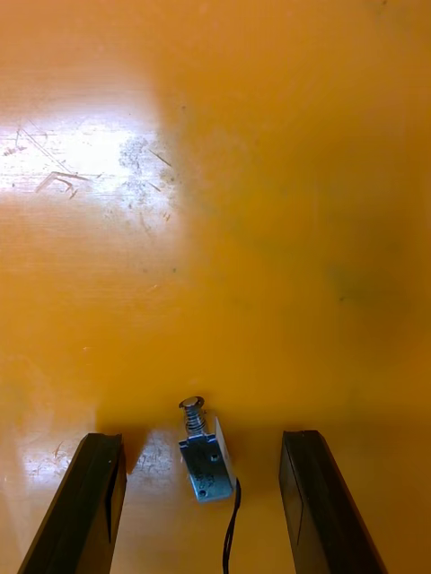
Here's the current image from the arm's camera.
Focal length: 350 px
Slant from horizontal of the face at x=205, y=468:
1 deg
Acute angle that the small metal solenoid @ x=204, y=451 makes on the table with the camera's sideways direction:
74 deg
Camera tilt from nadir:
13 deg
